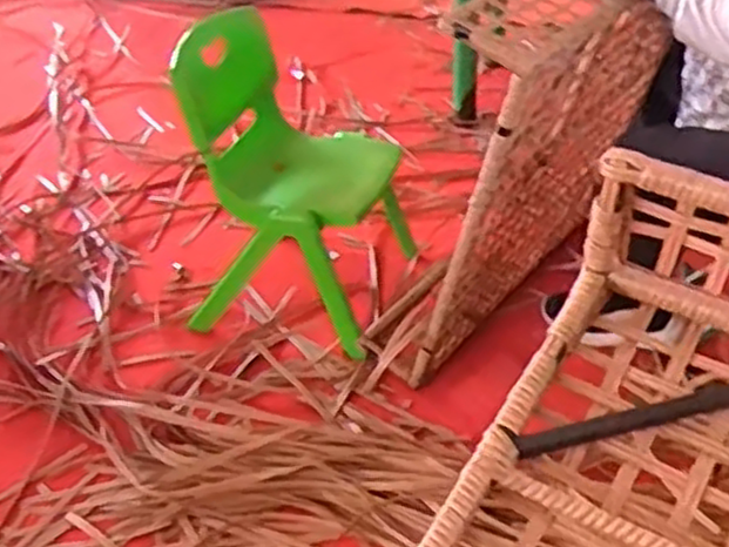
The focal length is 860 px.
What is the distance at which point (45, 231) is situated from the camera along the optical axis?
1.63 metres

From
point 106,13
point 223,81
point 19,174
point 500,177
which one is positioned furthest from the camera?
point 106,13

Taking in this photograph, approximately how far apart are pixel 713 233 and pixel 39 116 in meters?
1.61

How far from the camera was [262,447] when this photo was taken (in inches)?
48.43

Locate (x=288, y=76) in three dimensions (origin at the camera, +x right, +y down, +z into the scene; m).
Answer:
(-0.197, -0.509, 2.225)

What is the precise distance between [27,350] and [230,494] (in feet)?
1.50

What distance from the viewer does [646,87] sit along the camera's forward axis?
149.5cm

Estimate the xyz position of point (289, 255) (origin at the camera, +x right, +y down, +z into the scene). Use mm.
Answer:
(-126, -31, 1449)

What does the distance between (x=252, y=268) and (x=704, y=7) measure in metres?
0.78

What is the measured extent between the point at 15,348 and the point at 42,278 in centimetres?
16.4

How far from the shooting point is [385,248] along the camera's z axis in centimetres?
172.9

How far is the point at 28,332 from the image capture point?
1.44m

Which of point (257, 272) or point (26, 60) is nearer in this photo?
point (257, 272)

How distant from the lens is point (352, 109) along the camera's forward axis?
2.13 metres

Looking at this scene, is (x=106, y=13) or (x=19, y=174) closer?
(x=19, y=174)

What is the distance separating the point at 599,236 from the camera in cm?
66.8

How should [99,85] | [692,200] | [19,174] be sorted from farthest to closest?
[99,85] > [19,174] > [692,200]

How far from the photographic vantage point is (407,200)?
1787mm

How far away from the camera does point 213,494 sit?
1.19 metres

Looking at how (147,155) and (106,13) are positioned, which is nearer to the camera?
(147,155)

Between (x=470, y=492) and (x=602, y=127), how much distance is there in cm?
97.7

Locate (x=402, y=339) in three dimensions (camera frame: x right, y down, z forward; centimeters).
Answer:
(5.7, 10.0, 129.7)

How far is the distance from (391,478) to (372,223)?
661mm
